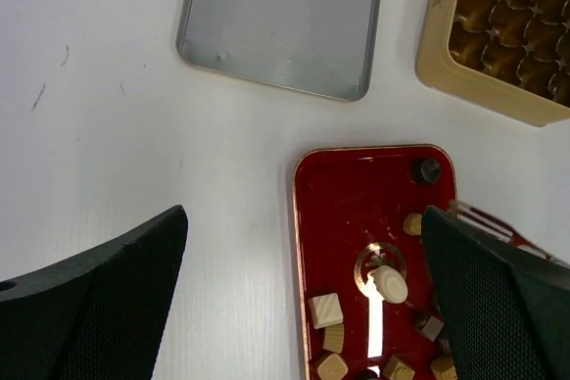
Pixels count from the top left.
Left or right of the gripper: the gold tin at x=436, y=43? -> right
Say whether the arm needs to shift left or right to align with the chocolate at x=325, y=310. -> right
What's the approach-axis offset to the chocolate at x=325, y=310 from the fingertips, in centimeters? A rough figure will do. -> 4 cm
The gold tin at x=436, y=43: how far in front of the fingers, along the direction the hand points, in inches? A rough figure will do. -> 10 in
